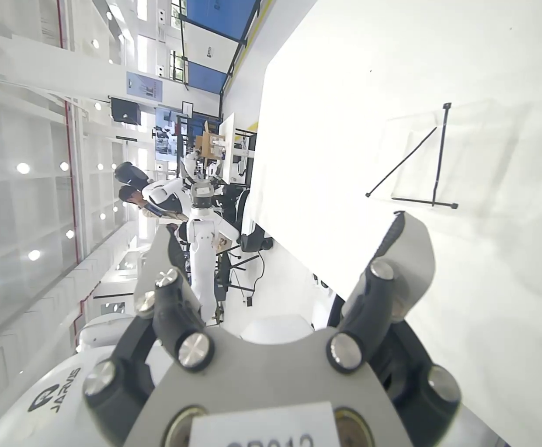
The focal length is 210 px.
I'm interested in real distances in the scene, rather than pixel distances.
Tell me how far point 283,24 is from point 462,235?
2731 mm

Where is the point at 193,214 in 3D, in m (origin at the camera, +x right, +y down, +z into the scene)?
(-0.246, -0.032, 0.651)

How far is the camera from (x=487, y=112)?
17.0 cm

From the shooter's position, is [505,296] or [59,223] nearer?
[505,296]

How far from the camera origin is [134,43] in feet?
14.000

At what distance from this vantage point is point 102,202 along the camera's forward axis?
5.173m

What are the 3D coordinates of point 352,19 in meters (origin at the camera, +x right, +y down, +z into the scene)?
(0.143, -0.354, 0.321)

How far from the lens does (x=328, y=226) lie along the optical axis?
14.70 inches

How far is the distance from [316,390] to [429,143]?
271mm

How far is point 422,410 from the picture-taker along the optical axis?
0.058m

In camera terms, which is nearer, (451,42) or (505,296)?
(505,296)

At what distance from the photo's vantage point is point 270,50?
88.95 inches

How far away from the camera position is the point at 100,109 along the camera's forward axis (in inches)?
173.49

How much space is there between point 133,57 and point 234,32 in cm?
314.7

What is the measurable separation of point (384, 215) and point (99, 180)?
668.2 centimetres

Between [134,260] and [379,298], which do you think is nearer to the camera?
[379,298]

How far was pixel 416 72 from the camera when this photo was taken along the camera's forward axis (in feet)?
0.742

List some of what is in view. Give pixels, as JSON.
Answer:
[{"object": "zip ties", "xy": [441, 153]}, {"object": "faint clear sheet", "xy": [479, 139]}]
